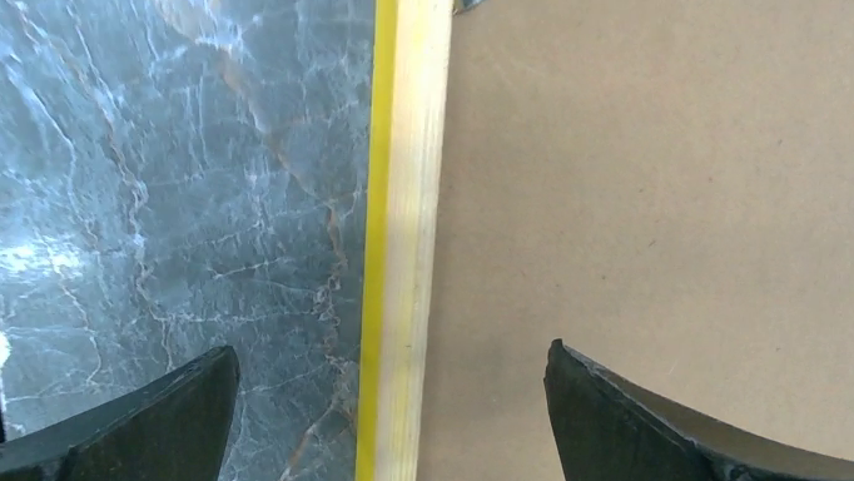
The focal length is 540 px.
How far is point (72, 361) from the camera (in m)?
0.150
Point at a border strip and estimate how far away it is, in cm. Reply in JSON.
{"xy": [411, 55], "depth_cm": 14.8}
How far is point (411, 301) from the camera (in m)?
0.163
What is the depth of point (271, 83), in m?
0.146
